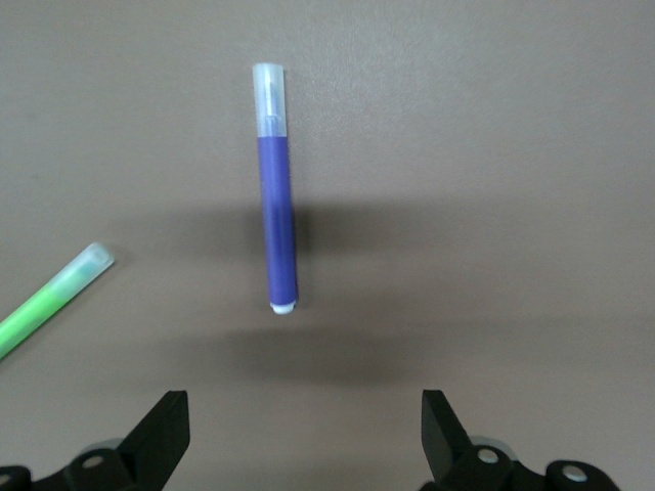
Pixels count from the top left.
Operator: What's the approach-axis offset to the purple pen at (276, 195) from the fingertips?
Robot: Around 0.055m to go.
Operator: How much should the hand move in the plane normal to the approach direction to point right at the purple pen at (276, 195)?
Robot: You'd move 0.018m to the left and 0.087m up.
